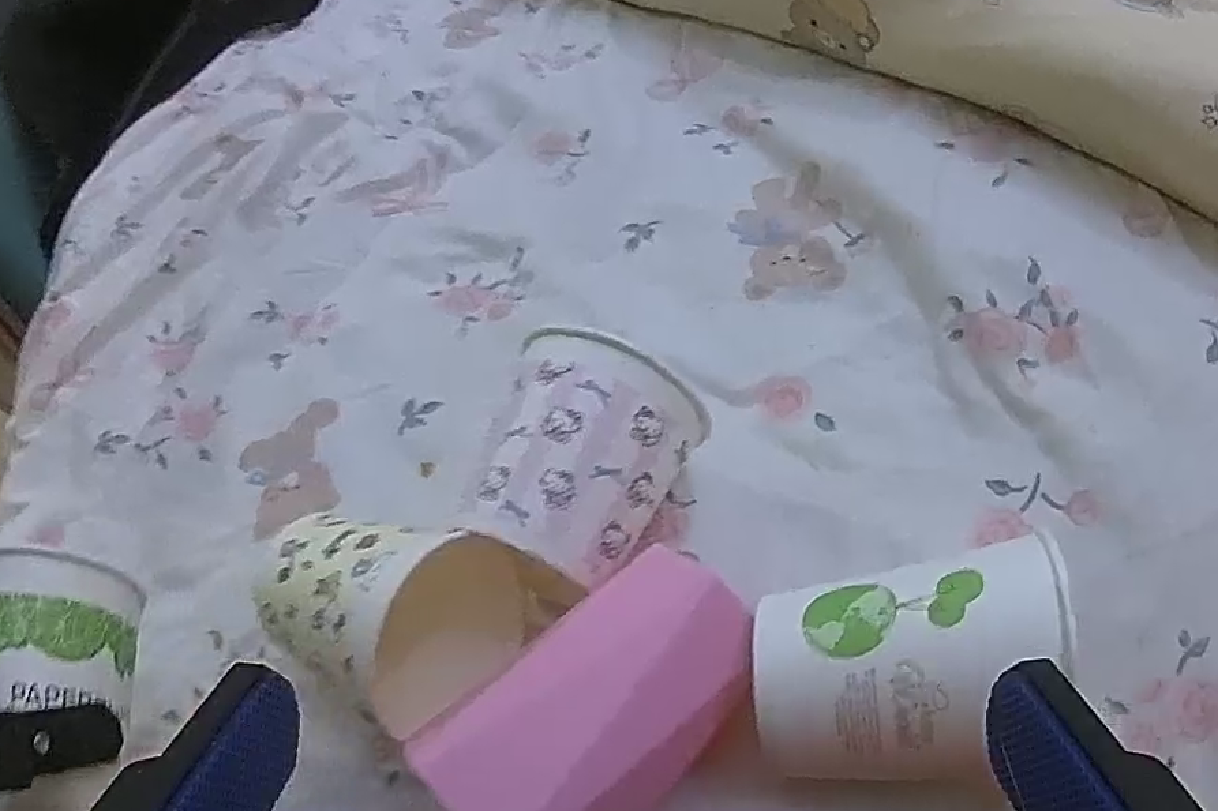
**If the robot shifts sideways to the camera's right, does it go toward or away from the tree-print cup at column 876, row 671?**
Toward.

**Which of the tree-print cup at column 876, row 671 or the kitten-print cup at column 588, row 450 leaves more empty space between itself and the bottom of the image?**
The kitten-print cup.

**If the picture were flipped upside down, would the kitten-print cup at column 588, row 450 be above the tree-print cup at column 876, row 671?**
No.

